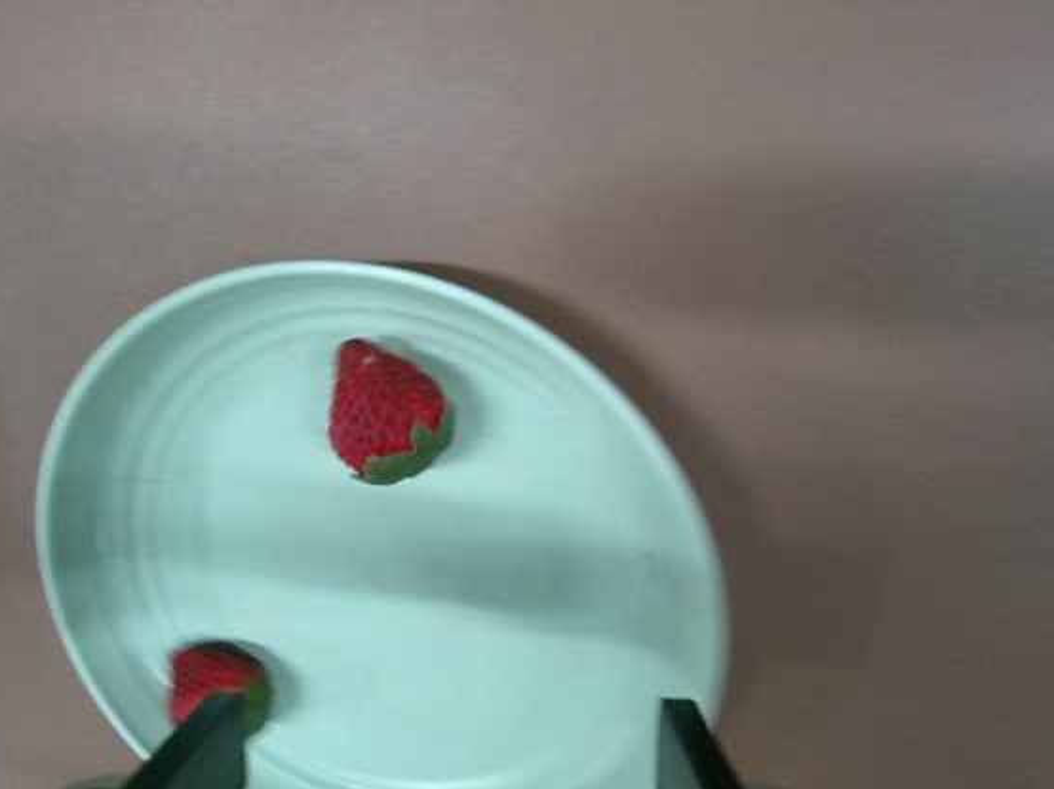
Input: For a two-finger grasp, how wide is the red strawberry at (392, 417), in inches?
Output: 1.2 inches
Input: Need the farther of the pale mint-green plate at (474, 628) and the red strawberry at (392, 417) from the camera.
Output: The pale mint-green plate
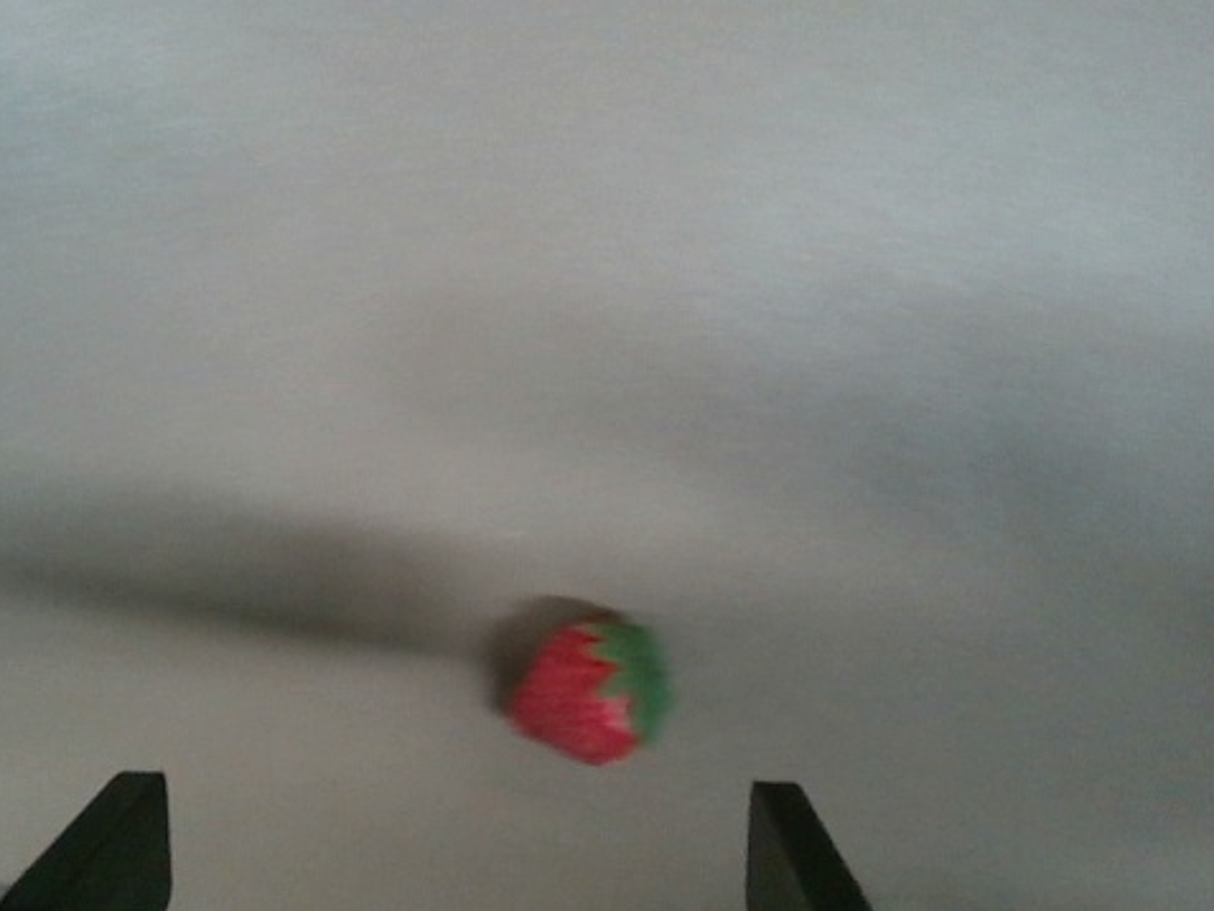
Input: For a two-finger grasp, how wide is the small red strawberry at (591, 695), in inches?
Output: 1.2 inches
